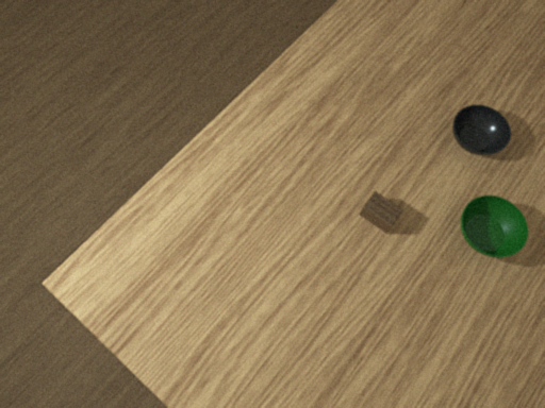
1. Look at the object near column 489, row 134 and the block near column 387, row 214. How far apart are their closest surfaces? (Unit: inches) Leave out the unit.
6.3
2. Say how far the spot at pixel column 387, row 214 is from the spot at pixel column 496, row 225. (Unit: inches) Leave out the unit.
7.3
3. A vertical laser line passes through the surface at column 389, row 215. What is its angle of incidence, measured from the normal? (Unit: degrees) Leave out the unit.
1
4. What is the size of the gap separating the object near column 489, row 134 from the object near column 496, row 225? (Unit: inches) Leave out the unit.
2.9
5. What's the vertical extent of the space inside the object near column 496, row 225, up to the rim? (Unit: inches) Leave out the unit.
1.3
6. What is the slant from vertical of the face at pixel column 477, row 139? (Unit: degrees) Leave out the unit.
90
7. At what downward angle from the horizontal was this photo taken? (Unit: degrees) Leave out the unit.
68
